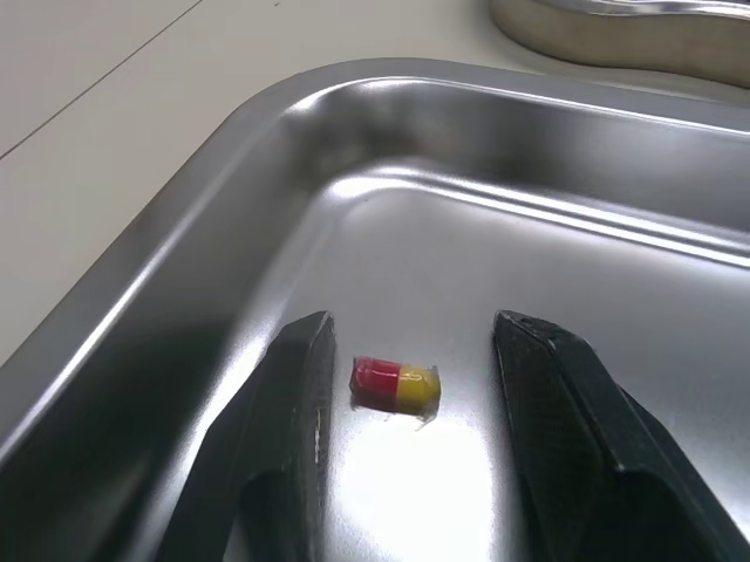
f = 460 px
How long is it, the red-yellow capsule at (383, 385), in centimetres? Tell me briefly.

I make the red-yellow capsule at (383, 385) about 1.8cm.

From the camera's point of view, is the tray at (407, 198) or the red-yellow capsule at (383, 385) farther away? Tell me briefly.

The tray is the more distant one.

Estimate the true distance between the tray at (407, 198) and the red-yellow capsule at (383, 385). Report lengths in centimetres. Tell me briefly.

About 5.9cm.

